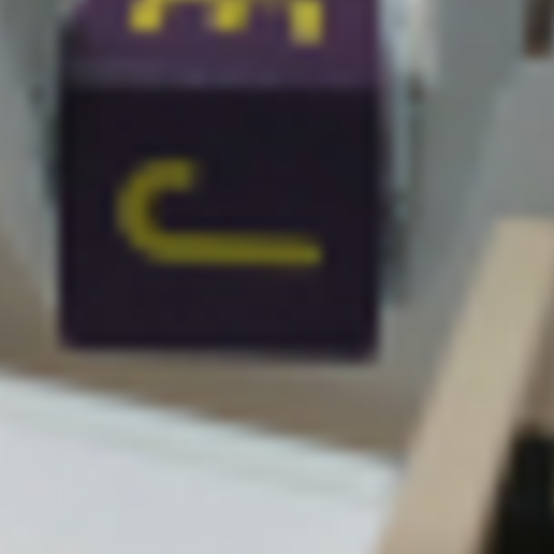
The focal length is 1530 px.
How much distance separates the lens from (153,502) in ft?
1.17

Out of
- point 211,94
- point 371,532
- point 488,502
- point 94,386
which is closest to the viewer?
point 211,94

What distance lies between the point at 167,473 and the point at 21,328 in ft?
0.49

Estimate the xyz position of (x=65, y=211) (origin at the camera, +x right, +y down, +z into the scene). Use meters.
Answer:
(-0.026, -0.008, 0.190)

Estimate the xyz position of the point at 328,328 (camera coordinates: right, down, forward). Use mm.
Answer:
(7, 7, 202)

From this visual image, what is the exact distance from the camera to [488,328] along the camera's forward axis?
29.1 centimetres

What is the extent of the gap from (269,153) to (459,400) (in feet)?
0.33

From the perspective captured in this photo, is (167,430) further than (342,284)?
Yes

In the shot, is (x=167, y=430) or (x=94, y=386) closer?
(x=167, y=430)

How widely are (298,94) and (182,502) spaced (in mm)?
192

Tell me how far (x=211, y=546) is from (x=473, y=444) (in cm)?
10.0

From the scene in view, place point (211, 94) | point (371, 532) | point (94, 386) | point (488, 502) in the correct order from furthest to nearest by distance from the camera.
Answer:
point (94, 386)
point (371, 532)
point (488, 502)
point (211, 94)

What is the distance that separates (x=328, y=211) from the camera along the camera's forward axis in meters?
0.19

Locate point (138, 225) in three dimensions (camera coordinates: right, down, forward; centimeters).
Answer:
(-1.7, -0.6, 19.2)

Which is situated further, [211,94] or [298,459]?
[298,459]

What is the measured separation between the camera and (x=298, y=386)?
47.2 centimetres

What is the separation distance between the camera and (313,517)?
351 millimetres

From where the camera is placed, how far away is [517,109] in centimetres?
41.3

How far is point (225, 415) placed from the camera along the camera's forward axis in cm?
48.6

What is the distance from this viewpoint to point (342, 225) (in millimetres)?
193

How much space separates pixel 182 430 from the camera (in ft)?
1.24

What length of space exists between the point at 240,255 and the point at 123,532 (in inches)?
6.68
